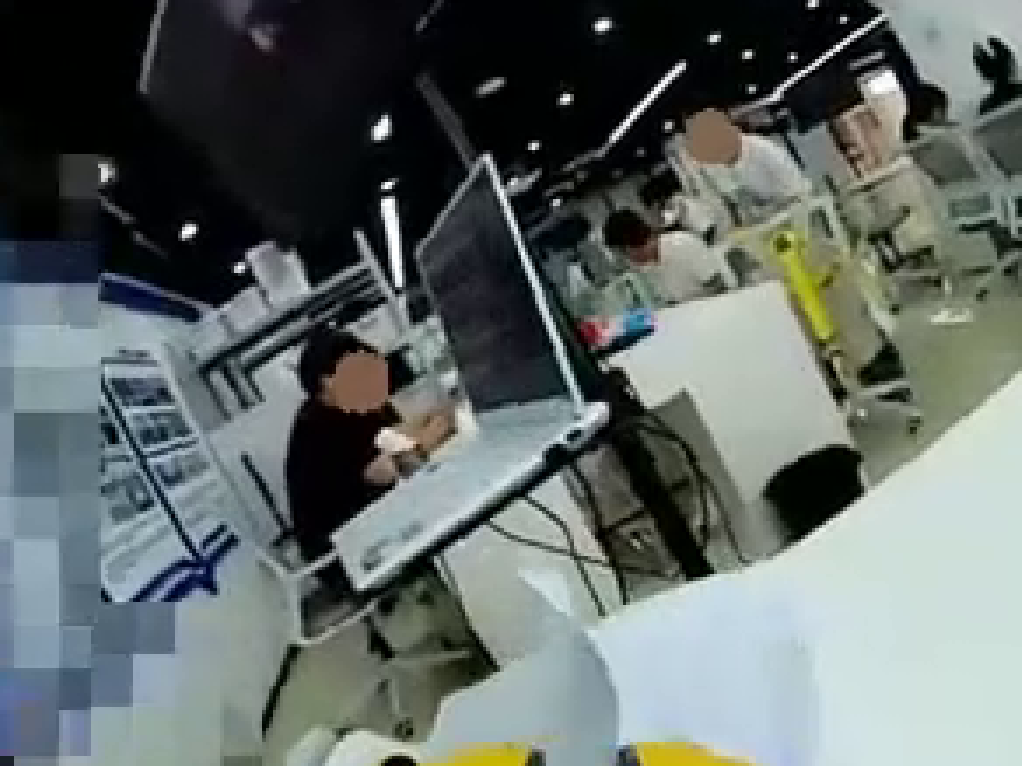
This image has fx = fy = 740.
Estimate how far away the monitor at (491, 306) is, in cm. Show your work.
Real span ~ 22.4 cm
Edge pixels: (452, 201), (529, 404)
Apparent span = sqrt((529 - 452)**2 + (404 - 201)**2) = 217 px
Distance from the camera = focal length * real span / apparent span = 740 * 22.4 / 217 = 76.4 cm
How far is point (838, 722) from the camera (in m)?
0.339
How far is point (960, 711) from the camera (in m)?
0.294
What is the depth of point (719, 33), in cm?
484.7
